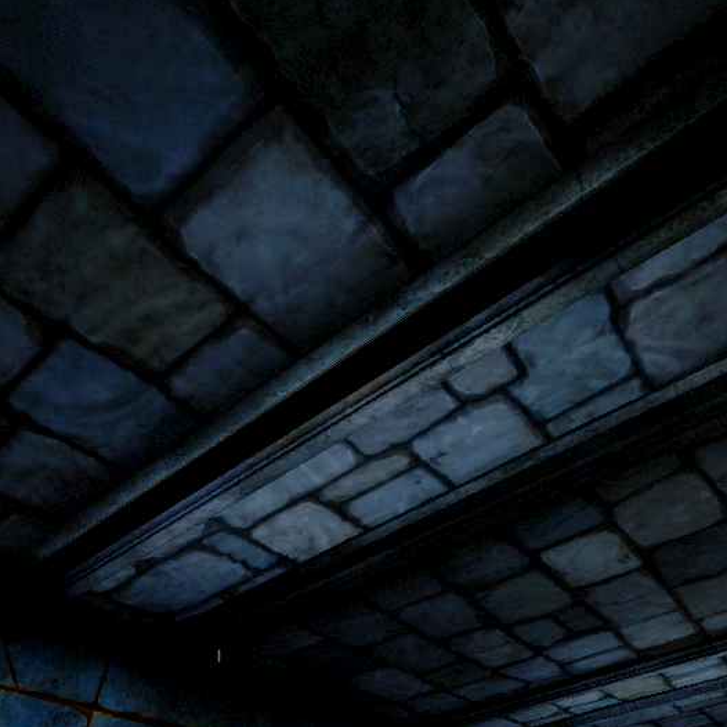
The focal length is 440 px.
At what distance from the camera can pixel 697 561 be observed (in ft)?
8.31

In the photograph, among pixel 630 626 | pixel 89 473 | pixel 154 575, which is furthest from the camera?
pixel 630 626

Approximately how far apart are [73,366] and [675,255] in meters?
1.87

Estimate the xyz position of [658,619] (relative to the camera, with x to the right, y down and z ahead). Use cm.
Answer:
(191, 166, 300)

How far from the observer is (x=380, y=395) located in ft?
5.14

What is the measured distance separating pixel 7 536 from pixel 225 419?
1261 millimetres

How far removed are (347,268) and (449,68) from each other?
0.54 meters

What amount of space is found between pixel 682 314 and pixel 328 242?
46.0 inches

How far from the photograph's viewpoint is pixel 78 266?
1.19 metres

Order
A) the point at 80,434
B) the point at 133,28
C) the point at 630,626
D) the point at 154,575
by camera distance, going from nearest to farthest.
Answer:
1. the point at 133,28
2. the point at 80,434
3. the point at 154,575
4. the point at 630,626

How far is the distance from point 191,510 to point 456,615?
1.79 metres

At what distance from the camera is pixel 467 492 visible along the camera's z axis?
6.39 feet

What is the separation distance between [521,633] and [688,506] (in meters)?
1.45

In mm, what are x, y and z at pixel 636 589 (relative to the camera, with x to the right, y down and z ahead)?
(1600, 1322, 2700)

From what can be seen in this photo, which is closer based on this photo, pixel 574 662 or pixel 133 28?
pixel 133 28

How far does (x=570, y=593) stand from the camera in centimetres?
269

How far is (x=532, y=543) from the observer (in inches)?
89.7

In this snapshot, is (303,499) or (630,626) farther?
(630,626)

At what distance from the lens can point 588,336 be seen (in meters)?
1.49

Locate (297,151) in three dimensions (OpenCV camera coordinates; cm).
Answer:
(-16, -52, 105)

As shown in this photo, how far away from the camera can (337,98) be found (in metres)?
0.99

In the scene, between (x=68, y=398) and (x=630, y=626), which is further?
(x=630, y=626)

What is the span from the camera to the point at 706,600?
2.87 meters
